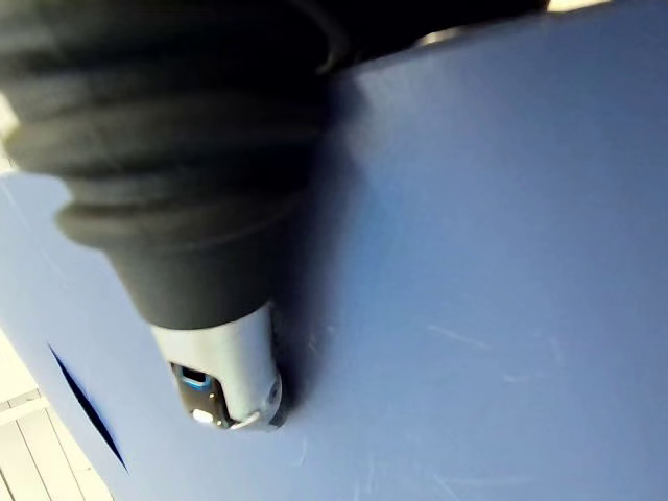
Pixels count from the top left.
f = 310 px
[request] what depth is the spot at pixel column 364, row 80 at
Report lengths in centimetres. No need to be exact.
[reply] approximately 6 centimetres
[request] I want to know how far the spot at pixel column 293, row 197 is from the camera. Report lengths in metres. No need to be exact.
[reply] approximately 0.07 metres
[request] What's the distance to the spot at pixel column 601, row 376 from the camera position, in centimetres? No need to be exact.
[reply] approximately 7 centimetres
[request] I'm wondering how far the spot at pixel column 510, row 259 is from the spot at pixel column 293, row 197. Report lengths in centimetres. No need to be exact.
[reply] approximately 5 centimetres
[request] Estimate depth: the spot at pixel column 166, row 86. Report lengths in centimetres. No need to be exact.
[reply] approximately 5 centimetres
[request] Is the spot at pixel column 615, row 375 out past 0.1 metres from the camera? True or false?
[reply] false
